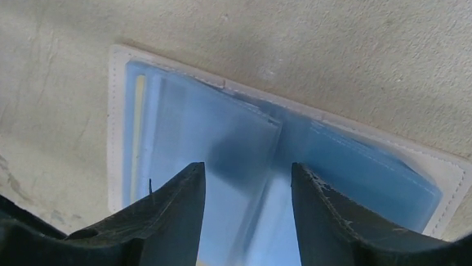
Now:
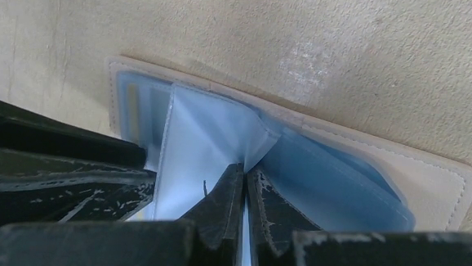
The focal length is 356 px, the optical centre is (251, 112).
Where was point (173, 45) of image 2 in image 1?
[180, 40]
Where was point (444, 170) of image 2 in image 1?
[440, 155]
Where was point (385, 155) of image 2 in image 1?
[388, 143]
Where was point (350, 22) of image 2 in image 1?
[363, 23]
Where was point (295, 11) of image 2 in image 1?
[310, 10]
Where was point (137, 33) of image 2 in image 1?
[140, 27]
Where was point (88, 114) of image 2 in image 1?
[75, 110]
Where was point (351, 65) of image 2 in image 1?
[361, 61]
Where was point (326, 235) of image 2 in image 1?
on the gripper
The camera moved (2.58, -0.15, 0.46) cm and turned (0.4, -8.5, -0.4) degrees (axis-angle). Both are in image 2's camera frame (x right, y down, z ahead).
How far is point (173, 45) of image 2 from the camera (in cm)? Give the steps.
Same point in image 1: (180, 40)
Lens distortion: small
Without the rotation = (180, 40) rotated by (-0.4, 8.5, 0.4) degrees = (234, 44)
Shift in x = 234 - 173 = 61 px
Pixels from centre = 234 - 251 = -17 px
Depth = (focal length * move right - pixels from centre * move ahead) / shift = (356 * 2.58 - (-17) * 0.46) / 61 = (918.48 - (-7.82)) / 61 = 926.3 / 61 = 15.2 cm
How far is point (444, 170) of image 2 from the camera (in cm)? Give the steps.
Same point in image 1: (440, 155)
Lens distortion: small
Without the rotation = (440, 155) rotated by (-0.4, 8.5, 0.4) degrees = (514, 164)
Shift in x = 514 - 444 = 70 px
Pixels from centre = 514 - 251 = 263 px
Depth = (focal length * move right - pixels from centre * move ahead) / shift = (356 * 2.58 - 263 * 0.46) / 70 = (918.48 - 120.98) / 70 = 797.5 / 70 = 11.4 cm
